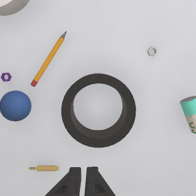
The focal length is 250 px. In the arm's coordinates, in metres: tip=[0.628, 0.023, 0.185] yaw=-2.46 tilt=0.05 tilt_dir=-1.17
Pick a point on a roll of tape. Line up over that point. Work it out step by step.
Roll of tape: at (106, 134)
Spot straight below the gripper: (89, 106)
Error right in the image ~ 0.023 m
Error up in the image ~ -0.035 m
Image right, in the arm's axes = (cos(yaw), sin(yaw)) = (cos(-2.46), sin(-2.46)) = (-0.777, -0.630)
Image up, in the arm's axes = (-sin(yaw), cos(yaw)) = (0.630, -0.777)
Move = error right * image right + error up * image up = 0.023 * (-0.777, -0.630) + (-0.035) * (0.630, -0.777) = (-0.040, 0.013) m
Goal = tip + move = (0.628, 0.023) + (-0.040, 0.013) = (0.588, 0.036) m
Distance to move = sqrt((-0.040)**2 + 0.013**2) = 0.042 m
Lined up to begin with (within 0.02 m)? 0.042 >= 0.02, so no
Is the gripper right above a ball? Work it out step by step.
Ball: at (15, 106)
Spot straight below the gripper: (89, 106)
Error right in the image ~ -0.101 m
Error up in the image ~ 0.011 m
Image right, in the arm's axes = (cos(yaw), sin(yaw)) = (cos(-2.46), sin(-2.46)) = (-0.777, -0.630)
Image up, in the arm's axes = (-sin(yaw), cos(yaw)) = (0.630, -0.777)
Move = error right * image right + error up * image up = -0.101 * (-0.777, -0.630) + 0.011 * (0.630, -0.777) = (0.085, 0.055) m
Goal = tip + move = (0.628, 0.023) + (0.085, 0.055) = (0.713, 0.078) m
Distance to move = sqrt(0.085**2 + 0.055**2) = 0.101 m
Lined up (within 0.02 m)? 0.101 >= 0.02, so no
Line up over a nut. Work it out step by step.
Nut: at (155, 51)
Spot straight below the gripper: (89, 106)
Error right in the image ~ 0.100 m
Error up in the image ~ 0.081 m
Image right, in the arm's axes = (cos(yaw), sin(yaw)) = (cos(-2.46), sin(-2.46)) = (-0.777, -0.630)
Image up, in the arm's axes = (-sin(yaw), cos(yaw)) = (0.630, -0.777)
Move = error right * image right + error up * image up = 0.100 * (-0.777, -0.630) + 0.081 * (0.630, -0.777) = (-0.027, -0.126) m
Goal = tip + move = (0.628, 0.023) + (-0.027, -0.126) = (0.601, -0.103) m
Distance to move = sqrt((-0.027)**2 + (-0.126)**2) = 0.129 m
Lined up to begin with (within 0.02 m)? 0.129 >= 0.02, so no
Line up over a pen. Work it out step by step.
Pen: at (48, 60)
Spot straight below the gripper: (89, 106)
Error right in the image ~ -0.059 m
Error up in the image ~ 0.073 m
Image right, in the arm's axes = (cos(yaw), sin(yaw)) = (cos(-2.46), sin(-2.46)) = (-0.777, -0.630)
Image up, in the arm's axes = (-sin(yaw), cos(yaw)) = (0.630, -0.777)
Move = error right * image right + error up * image up = -0.059 * (-0.777, -0.630) + 0.073 * (0.630, -0.777) = (0.092, -0.020) m
Goal = tip + move = (0.628, 0.023) + (0.092, -0.020) = (0.720, 0.003) m
Distance to move = sqrt(0.092**2 + (-0.020)**2) = 0.094 m
Lined up to begin with (within 0.02 m)? 0.094 >= 0.02, so no
